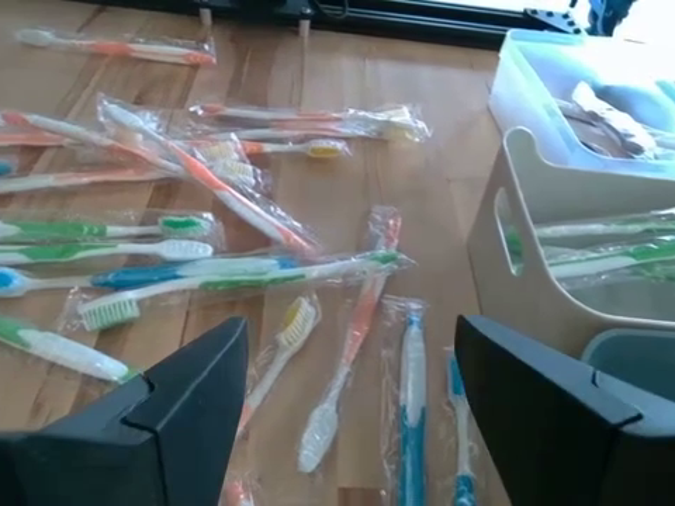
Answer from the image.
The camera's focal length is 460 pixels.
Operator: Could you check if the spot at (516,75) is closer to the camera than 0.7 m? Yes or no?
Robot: yes
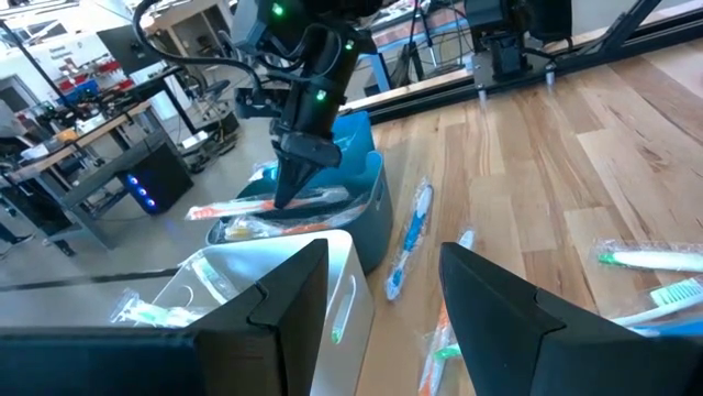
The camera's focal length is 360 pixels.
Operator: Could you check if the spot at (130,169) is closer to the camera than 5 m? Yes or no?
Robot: yes
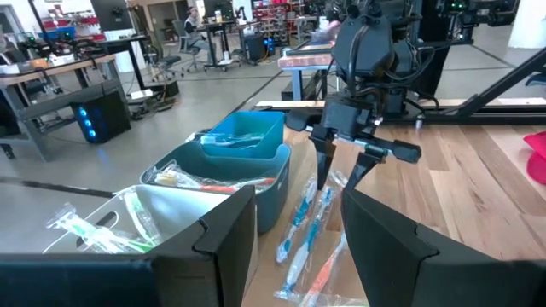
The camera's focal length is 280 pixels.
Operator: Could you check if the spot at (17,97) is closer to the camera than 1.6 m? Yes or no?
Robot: no
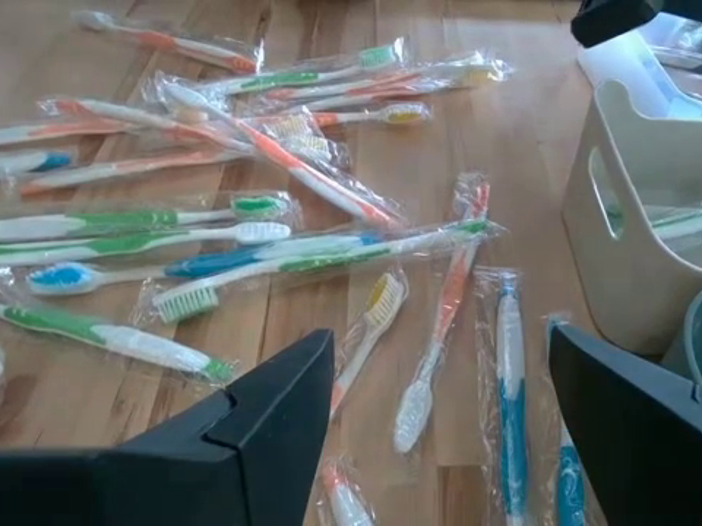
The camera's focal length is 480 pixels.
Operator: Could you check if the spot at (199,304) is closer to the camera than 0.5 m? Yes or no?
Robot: yes
